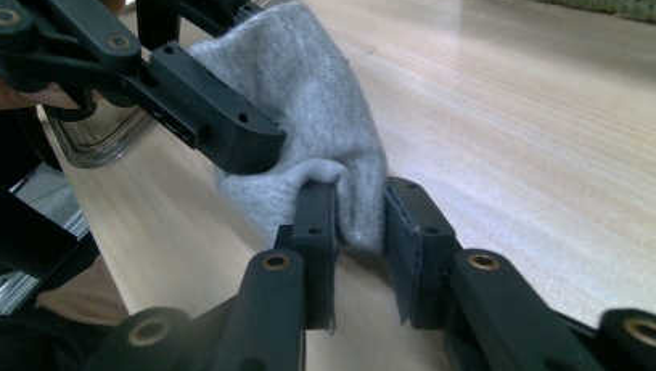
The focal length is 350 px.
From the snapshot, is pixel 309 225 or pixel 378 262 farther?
pixel 378 262

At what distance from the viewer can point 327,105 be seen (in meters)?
0.096

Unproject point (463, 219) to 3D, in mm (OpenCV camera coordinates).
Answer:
(42, 11, 109)

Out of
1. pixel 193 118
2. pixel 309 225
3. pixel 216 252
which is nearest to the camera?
pixel 309 225

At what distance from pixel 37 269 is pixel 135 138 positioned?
339 millimetres

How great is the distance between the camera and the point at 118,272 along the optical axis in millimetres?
148

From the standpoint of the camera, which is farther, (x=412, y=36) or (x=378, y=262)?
(x=412, y=36)

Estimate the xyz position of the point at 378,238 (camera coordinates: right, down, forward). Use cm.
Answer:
(1.3, 1.3, 8.7)

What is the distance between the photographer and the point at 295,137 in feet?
0.329

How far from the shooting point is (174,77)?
0.088 metres

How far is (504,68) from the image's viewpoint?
130mm

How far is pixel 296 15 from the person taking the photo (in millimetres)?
94

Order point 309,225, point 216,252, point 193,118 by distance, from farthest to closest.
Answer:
point 216,252, point 193,118, point 309,225

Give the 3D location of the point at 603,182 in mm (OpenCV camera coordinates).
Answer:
(80, -1, 100)

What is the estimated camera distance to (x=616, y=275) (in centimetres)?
8.9

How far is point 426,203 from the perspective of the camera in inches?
3.09

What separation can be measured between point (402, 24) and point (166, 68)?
0.372 feet

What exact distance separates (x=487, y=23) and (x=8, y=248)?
1.607 feet

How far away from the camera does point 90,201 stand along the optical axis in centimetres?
17.7

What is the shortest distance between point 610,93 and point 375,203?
8.9 cm

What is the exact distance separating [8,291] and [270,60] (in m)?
1.501

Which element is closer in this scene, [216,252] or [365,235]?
[365,235]

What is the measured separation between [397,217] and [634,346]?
43 millimetres
